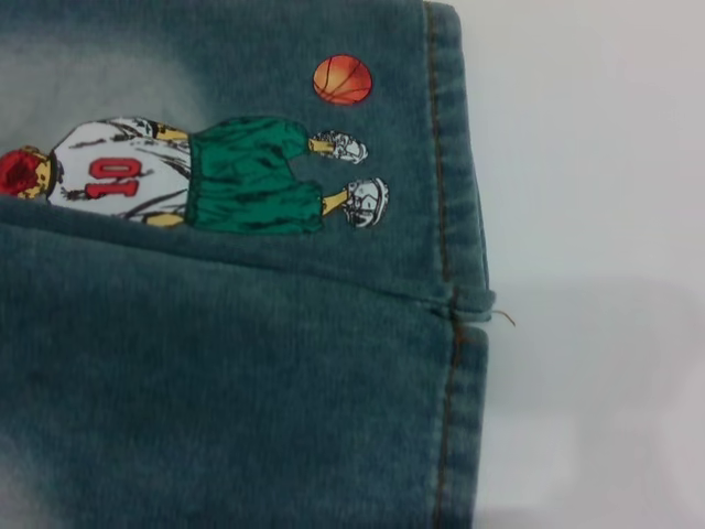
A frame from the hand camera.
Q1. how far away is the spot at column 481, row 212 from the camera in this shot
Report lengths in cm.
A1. Approx. 29.0cm

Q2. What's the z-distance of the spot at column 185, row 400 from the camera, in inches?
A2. Approx. 9.6in

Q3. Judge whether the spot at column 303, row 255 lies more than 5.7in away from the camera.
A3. Yep

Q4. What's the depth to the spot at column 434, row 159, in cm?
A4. Approx. 29.5cm

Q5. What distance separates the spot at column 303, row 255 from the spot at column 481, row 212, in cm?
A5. Approx. 8.1cm

